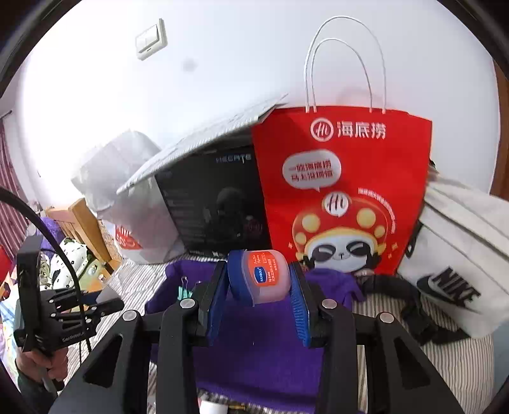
What would the coordinates of the blue lid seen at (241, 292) be in the camera's reference frame (x right, y down, z forward), in centimetres?
-1.0, 4.3, 10.4

so where's the small balm jar relative to the camera? x, y, z please, in centimetres, axes x right, y down, z forward.
0.0, 3.3, 10.6

